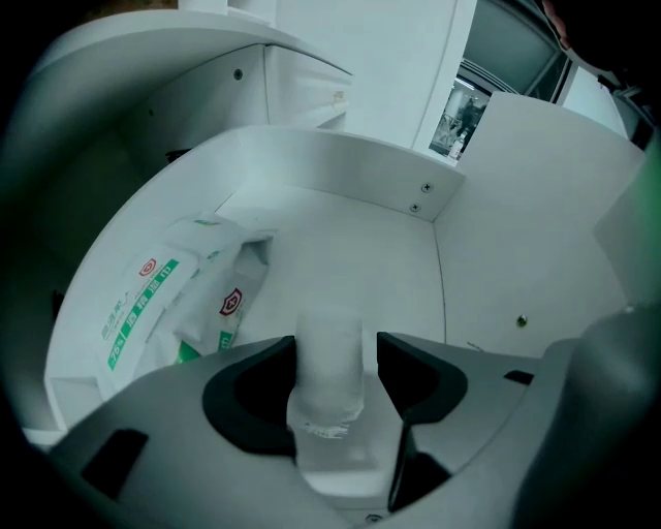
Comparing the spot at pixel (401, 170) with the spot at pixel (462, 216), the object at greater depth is the spot at pixel (401, 170).
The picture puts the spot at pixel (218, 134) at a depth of 0.13 meters.
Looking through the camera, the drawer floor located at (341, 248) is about 0.16 meters away.
